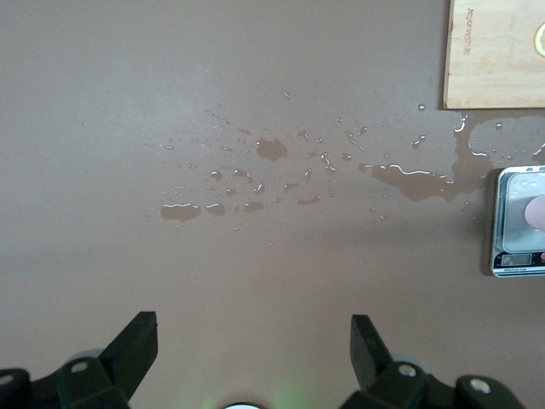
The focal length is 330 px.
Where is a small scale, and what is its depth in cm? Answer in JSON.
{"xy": [517, 234], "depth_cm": 57.2}
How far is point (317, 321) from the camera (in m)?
0.642
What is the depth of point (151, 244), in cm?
61.0
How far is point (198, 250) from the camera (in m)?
0.612
